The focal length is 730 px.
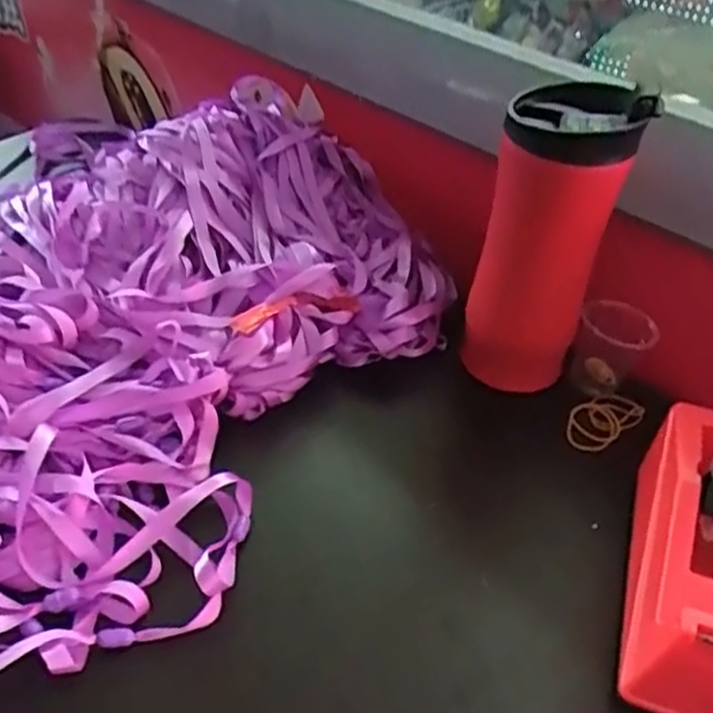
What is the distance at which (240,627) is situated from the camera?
0.37m

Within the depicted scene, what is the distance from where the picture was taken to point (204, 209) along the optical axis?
1.782ft

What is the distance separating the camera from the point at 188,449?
1.385 feet

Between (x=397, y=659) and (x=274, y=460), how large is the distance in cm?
14.2

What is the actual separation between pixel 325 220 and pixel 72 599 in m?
0.33

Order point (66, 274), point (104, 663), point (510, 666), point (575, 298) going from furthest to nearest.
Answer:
point (66, 274)
point (575, 298)
point (510, 666)
point (104, 663)

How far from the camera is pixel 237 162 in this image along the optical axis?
1.894ft

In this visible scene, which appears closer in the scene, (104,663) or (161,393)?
(104,663)

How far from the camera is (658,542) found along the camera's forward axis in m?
0.37

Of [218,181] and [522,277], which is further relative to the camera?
[218,181]

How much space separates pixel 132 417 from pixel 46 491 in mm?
70

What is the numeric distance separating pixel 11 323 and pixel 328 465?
22.4 cm

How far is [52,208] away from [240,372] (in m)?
0.22

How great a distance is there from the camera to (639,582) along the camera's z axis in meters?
0.37

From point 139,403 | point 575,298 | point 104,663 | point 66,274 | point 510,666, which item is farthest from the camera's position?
point 66,274

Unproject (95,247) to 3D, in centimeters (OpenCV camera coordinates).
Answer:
(-18.7, -7.8, 52.4)

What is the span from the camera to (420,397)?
523 mm

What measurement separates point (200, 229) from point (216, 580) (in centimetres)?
27.5

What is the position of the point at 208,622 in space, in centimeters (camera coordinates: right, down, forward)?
(-7.3, 13.2, 36.3)

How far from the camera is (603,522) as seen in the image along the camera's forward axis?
1.416 feet

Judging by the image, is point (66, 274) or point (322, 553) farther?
point (66, 274)

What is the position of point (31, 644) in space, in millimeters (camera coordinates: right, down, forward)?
(-150, 133, 338)

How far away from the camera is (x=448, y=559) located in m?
0.44
